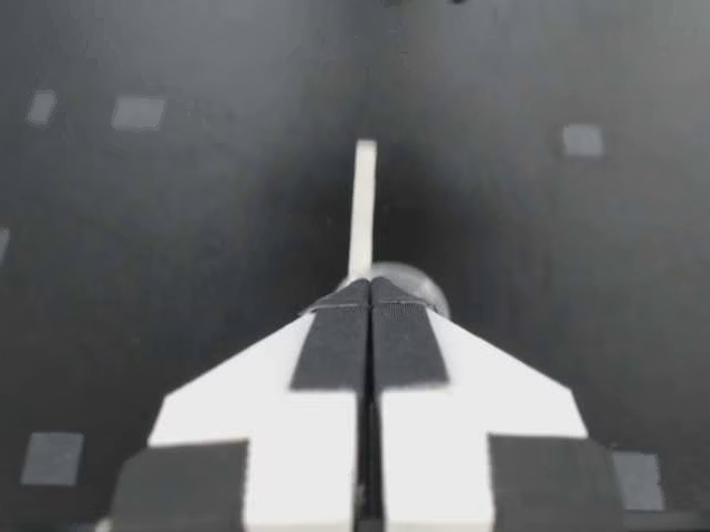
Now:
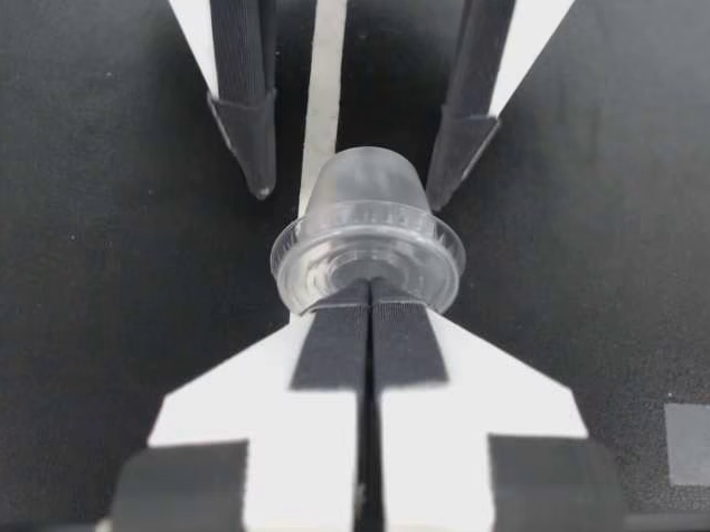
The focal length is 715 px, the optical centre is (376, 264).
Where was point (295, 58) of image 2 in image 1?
[341, 229]
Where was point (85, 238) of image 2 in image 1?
[205, 352]
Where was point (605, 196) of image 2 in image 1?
[557, 314]
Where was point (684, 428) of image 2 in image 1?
[621, 473]
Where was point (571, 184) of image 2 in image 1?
[533, 307]
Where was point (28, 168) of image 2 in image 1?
[167, 307]
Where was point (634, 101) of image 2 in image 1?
[575, 248]
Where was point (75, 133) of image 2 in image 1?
[197, 283]
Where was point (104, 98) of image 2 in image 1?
[215, 260]
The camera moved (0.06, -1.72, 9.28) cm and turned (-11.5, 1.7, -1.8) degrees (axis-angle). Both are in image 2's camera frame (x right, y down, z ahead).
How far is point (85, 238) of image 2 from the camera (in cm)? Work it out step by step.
Match in image 1: (205, 352)
Lens distortion: small
Without the rotation = (205, 352) rotated by (11.5, -1.7, 1.8) degrees = (183, 202)
Disparity in x = 183 - 85 = 98 px
Pixels from centre = 183 - 376 = -193 px
Depth = (focal length * move right - pixels from centre * move ahead) / disparity = (715 * 0.06 - (-193) * 9.28) / 98 = (42.9 - (-1791.04)) / 98 = 1833.94 / 98 = 18.7 cm
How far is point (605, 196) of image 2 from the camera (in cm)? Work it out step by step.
Match in image 1: (557, 314)
Lens distortion: small
Without the rotation = (557, 314) rotated by (11.5, -1.7, 1.8) degrees = (536, 175)
Disparity in x = 536 - 605 = -69 px
Pixels from centre = 536 - 376 = 160 px
Depth = (focal length * move right - pixels from centre * move ahead) / disparity = (715 * 0.06 - 160 * 9.28) / (-69) = (42.9 - 1484.8) / (-69) = -1441.9 / (-69) = 20.9 cm
